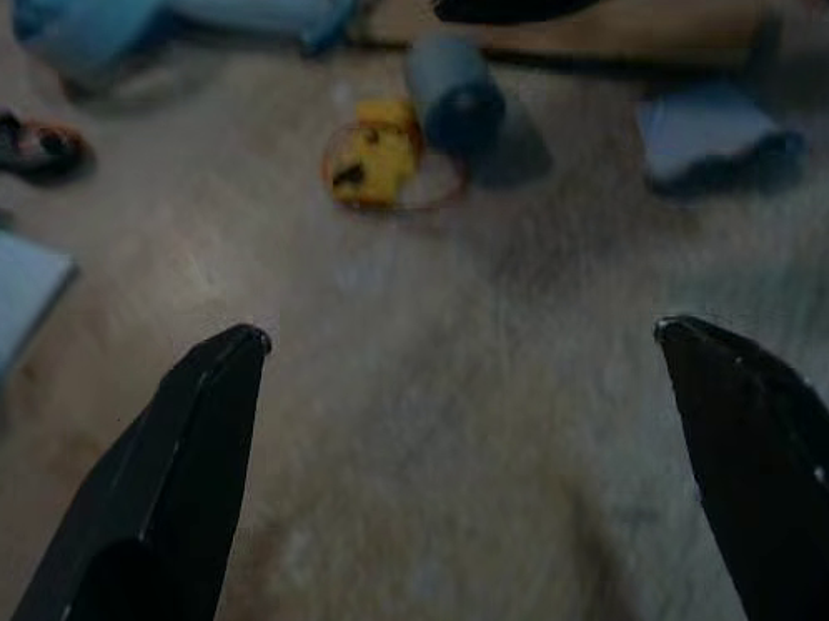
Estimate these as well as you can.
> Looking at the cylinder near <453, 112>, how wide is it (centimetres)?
2.7 centimetres
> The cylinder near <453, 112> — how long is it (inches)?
1.8 inches
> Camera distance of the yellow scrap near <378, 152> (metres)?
0.241 metres
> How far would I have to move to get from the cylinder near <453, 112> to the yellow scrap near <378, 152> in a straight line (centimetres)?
3.3 centimetres
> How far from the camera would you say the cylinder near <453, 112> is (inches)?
8.8 inches
